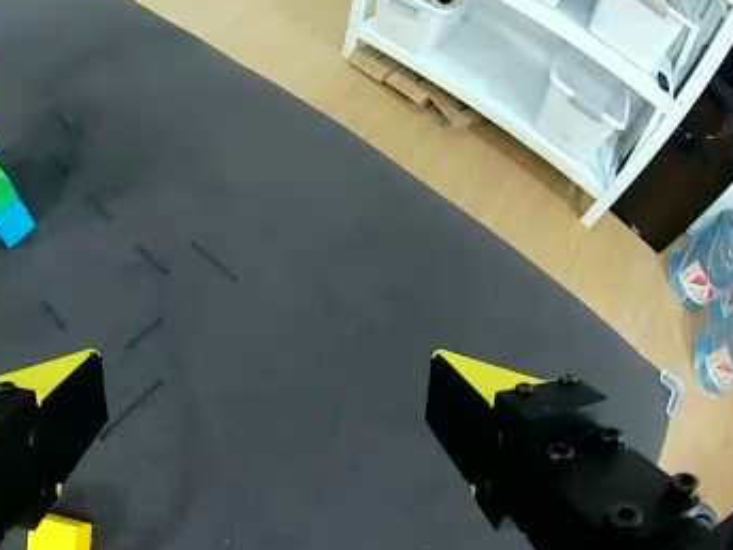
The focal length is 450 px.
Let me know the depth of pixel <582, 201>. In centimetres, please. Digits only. 150.2
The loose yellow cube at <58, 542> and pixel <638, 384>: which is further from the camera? pixel <638, 384>
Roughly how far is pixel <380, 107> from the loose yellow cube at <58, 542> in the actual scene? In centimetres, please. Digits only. 151.8
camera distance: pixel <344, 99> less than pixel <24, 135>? No.
